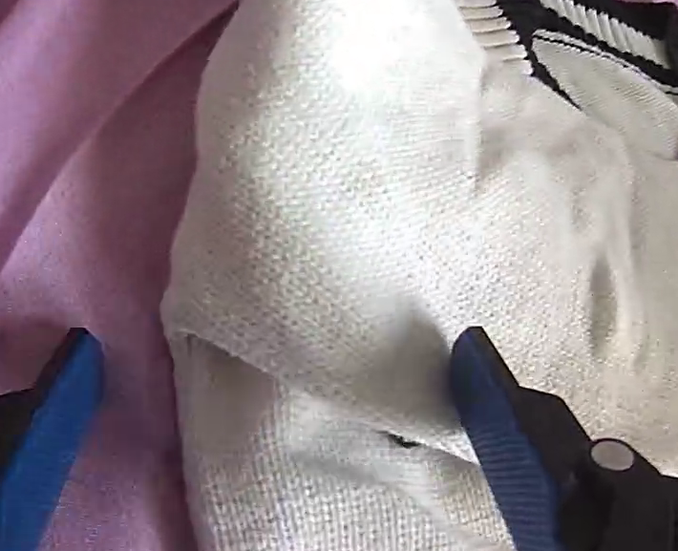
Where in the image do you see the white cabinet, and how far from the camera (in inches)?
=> no white cabinet visible
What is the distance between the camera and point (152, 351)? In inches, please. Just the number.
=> 4.5
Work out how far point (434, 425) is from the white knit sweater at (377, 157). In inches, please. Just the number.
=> 2.3
